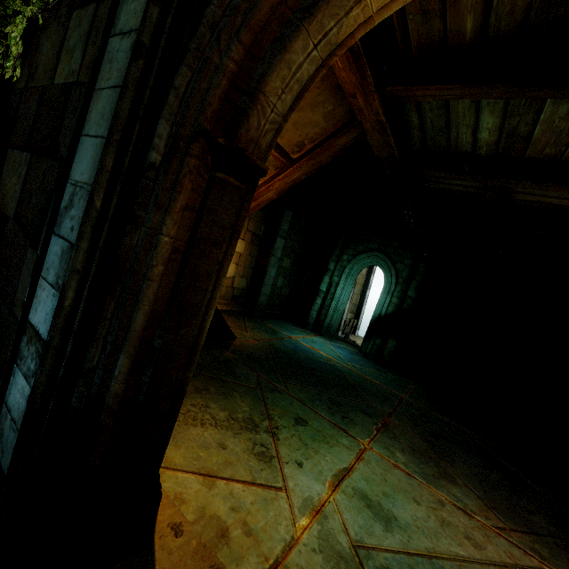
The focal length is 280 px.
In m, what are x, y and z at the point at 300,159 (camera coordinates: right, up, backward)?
(0.22, 1.77, -4.04)

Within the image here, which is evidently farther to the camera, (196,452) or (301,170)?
(301,170)

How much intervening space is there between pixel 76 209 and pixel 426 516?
5.34 m

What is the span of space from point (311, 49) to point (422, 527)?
17.0 feet

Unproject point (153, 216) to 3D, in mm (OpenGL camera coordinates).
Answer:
(-758, 393, -1646)

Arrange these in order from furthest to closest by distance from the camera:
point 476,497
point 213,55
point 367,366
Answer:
1. point 367,366
2. point 476,497
3. point 213,55

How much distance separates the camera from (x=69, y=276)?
5.50 feet

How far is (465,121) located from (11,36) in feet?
18.8

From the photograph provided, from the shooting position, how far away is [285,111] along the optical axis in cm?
175

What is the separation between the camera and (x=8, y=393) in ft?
6.63

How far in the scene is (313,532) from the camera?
3.05 meters

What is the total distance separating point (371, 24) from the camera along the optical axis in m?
1.69

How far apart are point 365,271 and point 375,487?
18.3 metres

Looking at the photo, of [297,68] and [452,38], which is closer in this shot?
[297,68]

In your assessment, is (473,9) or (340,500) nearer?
(473,9)

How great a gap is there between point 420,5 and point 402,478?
5940 mm

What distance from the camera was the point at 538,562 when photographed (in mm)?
3811

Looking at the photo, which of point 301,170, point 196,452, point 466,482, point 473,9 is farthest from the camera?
point 466,482

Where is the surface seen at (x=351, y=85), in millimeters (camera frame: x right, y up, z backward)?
(723, 2140, -3064)

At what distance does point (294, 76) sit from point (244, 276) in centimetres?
1018

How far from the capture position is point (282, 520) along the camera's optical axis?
307 centimetres

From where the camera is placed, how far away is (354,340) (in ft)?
65.4

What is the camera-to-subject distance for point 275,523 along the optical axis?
9.86ft
